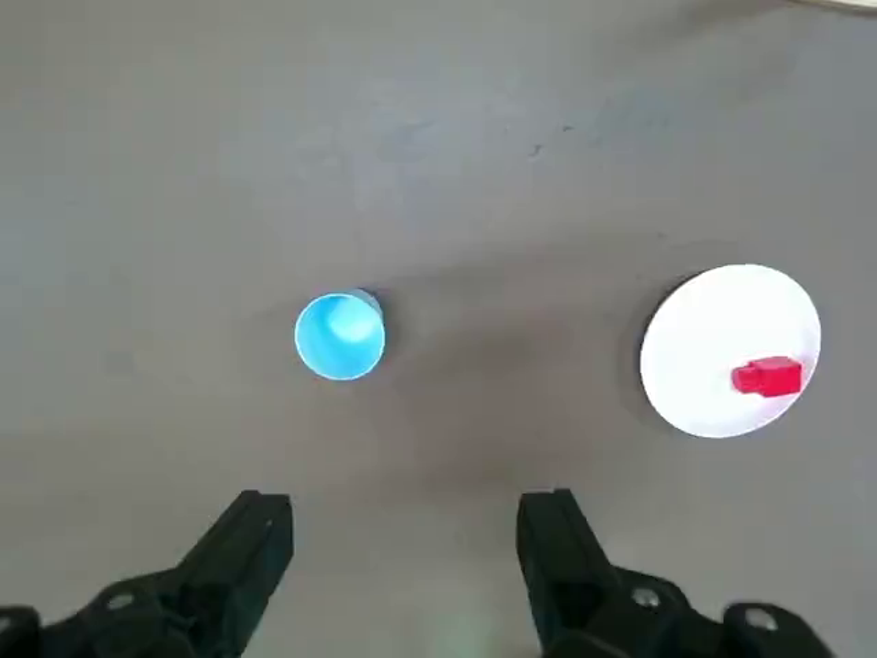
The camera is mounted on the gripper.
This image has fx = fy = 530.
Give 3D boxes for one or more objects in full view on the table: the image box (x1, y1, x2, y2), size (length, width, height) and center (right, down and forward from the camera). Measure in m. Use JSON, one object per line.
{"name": "blue cup", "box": [293, 289, 385, 381], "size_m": [0.078, 0.077, 0.048], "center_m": [-0.093, 0.004, 0.510]}
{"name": "white plate", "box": [640, 265, 821, 439], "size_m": [0.180, 0.180, 0.016], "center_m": [0.298, 0.024, 0.540]}

